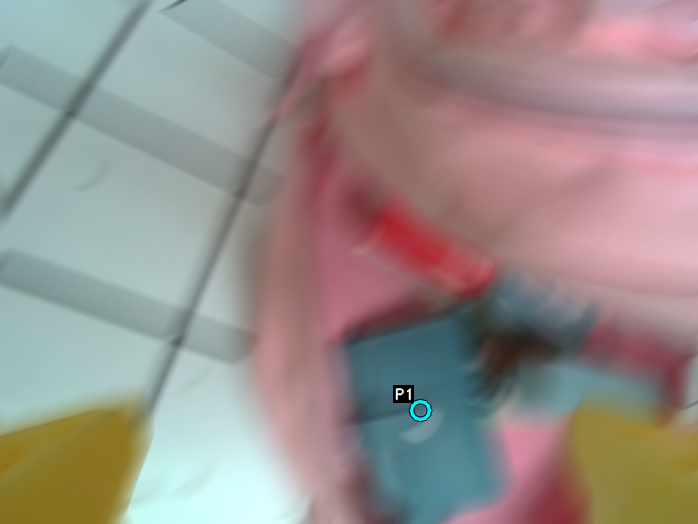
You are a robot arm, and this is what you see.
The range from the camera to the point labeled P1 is 234 millimetres.
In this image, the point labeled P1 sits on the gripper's right.
